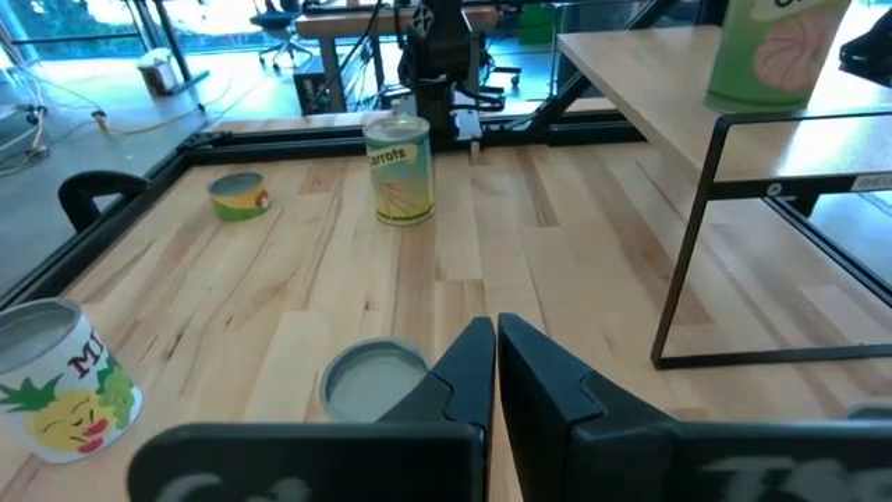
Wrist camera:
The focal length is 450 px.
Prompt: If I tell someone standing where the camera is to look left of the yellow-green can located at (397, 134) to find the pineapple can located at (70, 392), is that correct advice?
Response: yes

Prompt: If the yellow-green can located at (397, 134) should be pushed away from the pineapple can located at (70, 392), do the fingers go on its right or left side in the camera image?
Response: left

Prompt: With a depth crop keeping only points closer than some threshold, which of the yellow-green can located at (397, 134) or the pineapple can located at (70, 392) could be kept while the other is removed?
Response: the pineapple can

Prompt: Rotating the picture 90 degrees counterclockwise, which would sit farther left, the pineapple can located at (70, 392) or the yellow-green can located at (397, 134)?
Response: the yellow-green can

